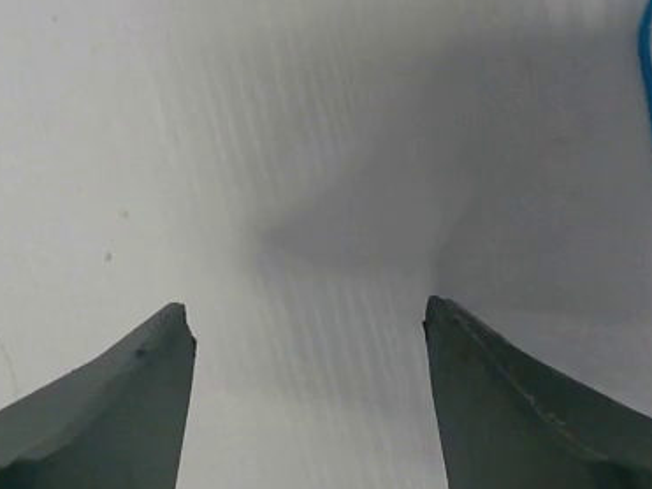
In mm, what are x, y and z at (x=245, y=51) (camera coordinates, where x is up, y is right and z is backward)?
(44, -18, -155)

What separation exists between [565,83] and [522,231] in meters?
0.031

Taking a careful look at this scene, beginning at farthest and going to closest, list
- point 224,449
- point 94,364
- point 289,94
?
point 224,449, point 289,94, point 94,364

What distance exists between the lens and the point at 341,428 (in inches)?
7.11

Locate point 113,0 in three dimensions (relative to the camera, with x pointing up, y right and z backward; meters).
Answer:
(0.060, -0.052, -0.166)

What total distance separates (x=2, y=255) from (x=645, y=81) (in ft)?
0.630

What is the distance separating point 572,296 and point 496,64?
49mm

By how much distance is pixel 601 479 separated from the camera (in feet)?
0.202

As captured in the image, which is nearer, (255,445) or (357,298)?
(357,298)

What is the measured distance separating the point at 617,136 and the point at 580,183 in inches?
0.44

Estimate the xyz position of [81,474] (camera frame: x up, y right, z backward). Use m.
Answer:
(-0.027, -0.028, -0.079)

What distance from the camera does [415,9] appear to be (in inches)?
5.32

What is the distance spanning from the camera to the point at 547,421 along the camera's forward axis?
8.3 cm

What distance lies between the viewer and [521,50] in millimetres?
129

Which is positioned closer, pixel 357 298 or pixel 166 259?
pixel 357 298

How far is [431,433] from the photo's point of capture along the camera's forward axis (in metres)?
0.168

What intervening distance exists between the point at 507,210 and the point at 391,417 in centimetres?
6.3

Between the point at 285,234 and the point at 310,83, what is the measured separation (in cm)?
3.8

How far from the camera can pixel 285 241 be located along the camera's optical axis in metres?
0.168

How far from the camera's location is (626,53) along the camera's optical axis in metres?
0.121

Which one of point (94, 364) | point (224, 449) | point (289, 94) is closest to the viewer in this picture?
point (94, 364)

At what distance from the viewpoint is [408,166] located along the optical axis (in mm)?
147
